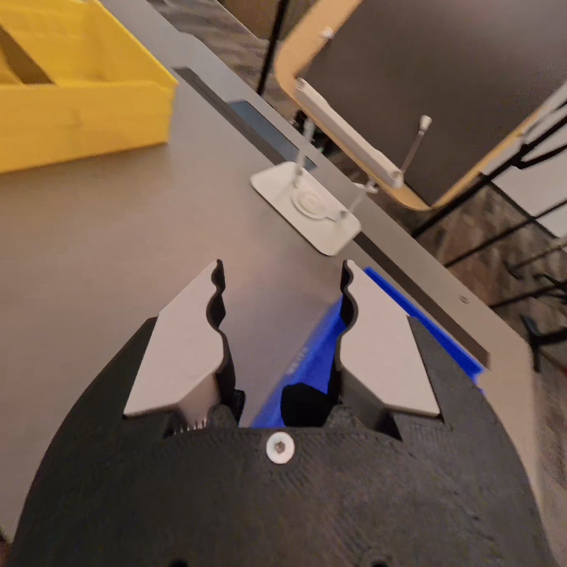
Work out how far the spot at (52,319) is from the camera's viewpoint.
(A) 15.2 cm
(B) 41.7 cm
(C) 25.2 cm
(C)
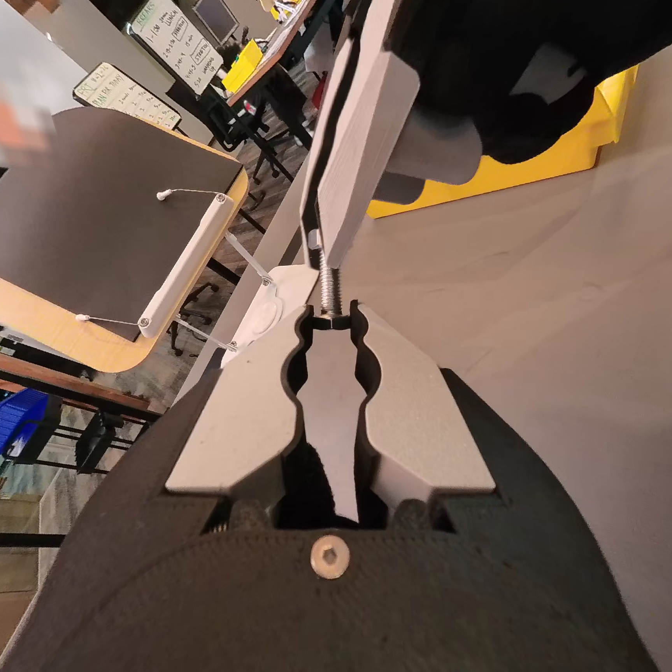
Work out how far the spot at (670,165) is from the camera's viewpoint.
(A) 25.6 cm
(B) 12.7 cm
(A)
